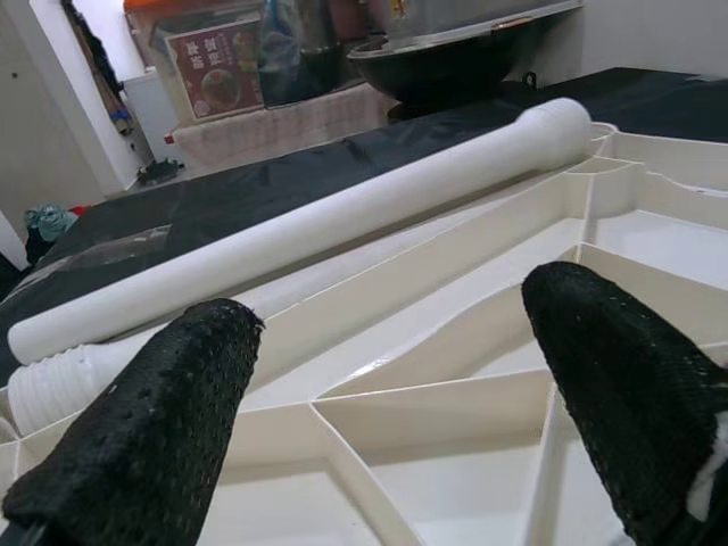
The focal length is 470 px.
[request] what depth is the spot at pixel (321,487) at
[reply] 0.172 m
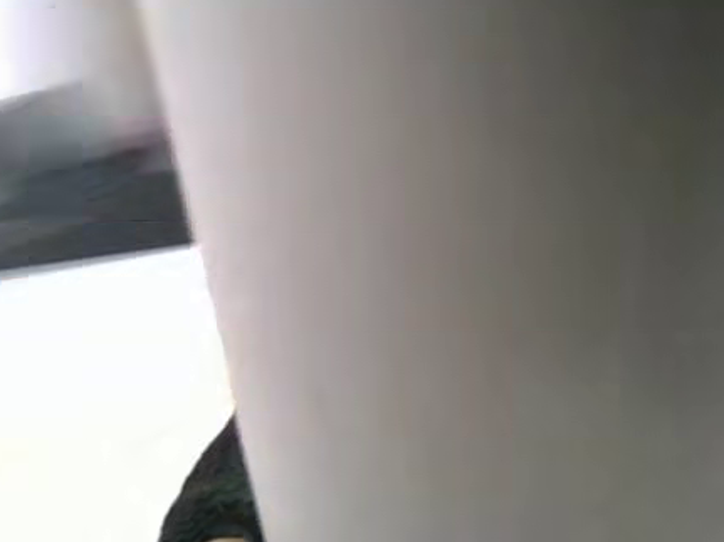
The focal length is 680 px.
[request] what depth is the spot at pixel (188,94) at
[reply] 0.048 m
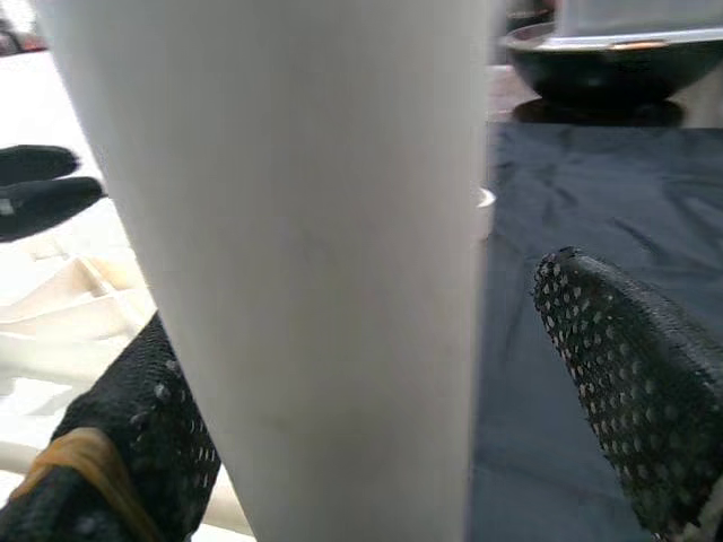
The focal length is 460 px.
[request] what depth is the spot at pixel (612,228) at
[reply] 0.393 m
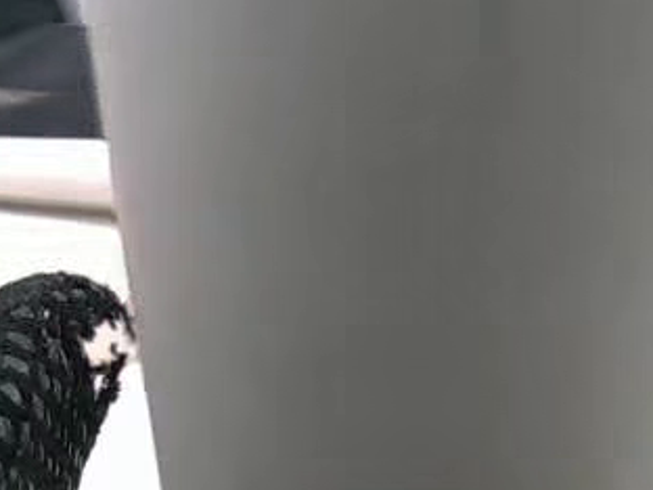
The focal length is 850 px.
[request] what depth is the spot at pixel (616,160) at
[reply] 0.047 m
